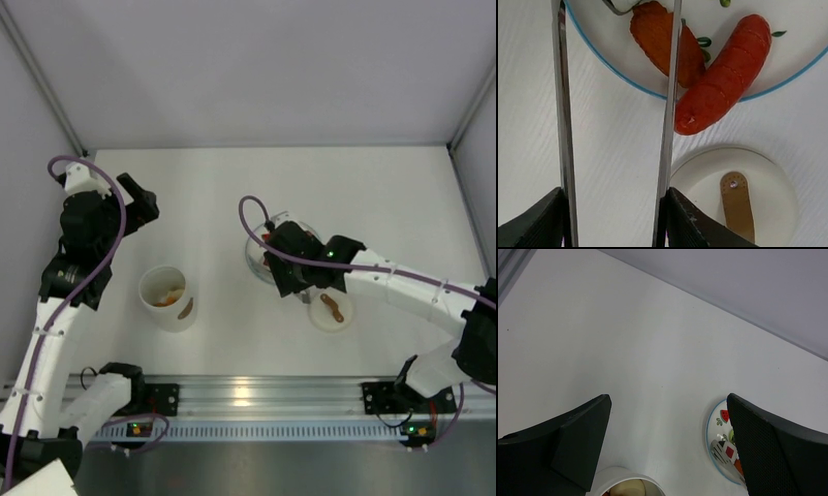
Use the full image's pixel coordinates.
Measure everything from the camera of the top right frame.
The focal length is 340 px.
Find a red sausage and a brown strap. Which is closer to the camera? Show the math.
Red sausage: at (726, 75), depth ≈ 21.0 cm
Brown strap: at (739, 196), depth ≈ 24.5 cm
Compare the depths: 21.0 < 24.5
Answer: red sausage
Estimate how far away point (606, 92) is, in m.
0.254
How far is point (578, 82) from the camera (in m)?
0.253
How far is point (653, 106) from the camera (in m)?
0.257
